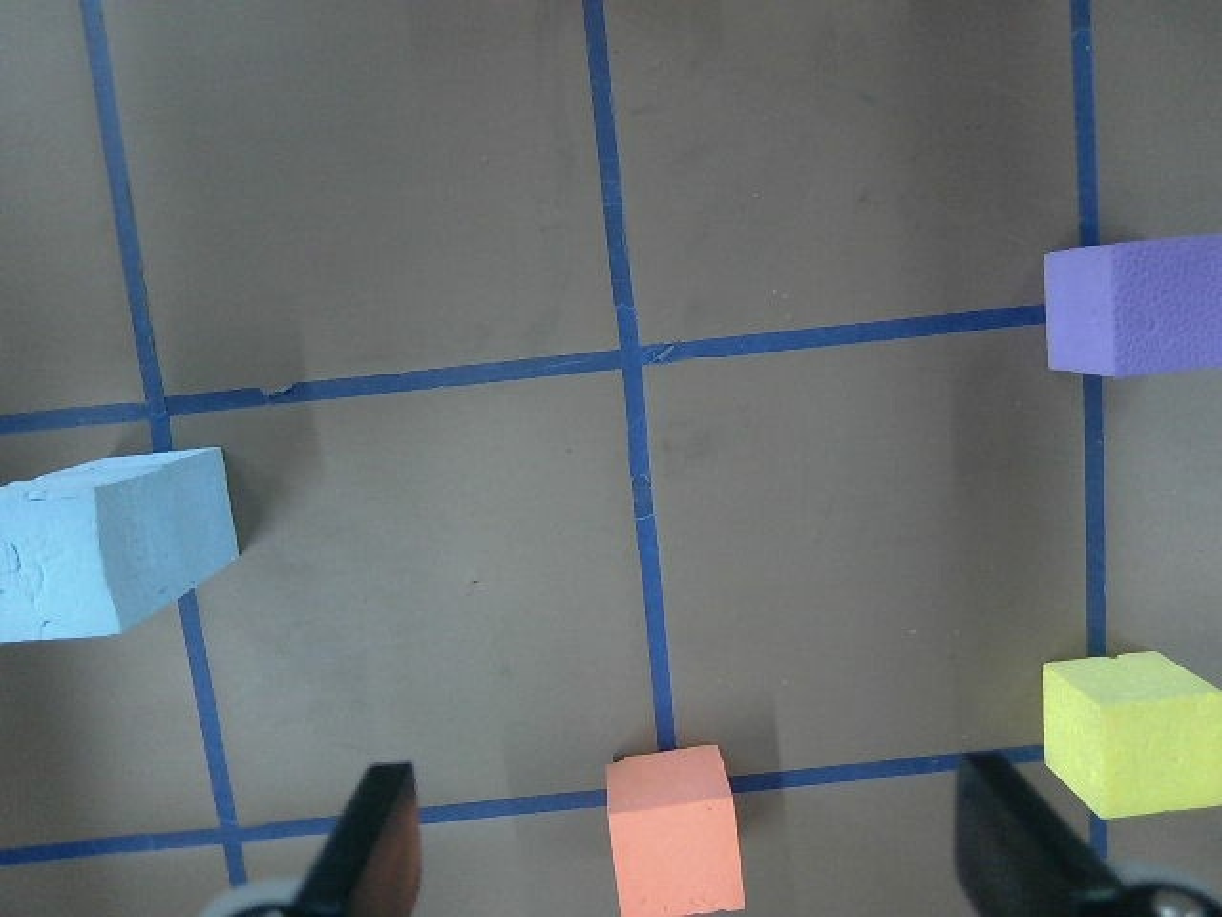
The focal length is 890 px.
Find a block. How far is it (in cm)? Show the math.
Location: (673, 820)
Opposite edges: (611, 840), (736, 826)
Size in the image = √((736 - 611)² + (840 - 826)²) = 126 px
Physical size ≈ 6.2 cm
Depth = focal length · physical size / size in the image = 890 · 6.2 / 126 = 43.8 cm
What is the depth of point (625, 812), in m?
0.434
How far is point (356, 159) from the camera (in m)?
0.440
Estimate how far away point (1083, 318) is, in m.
0.418
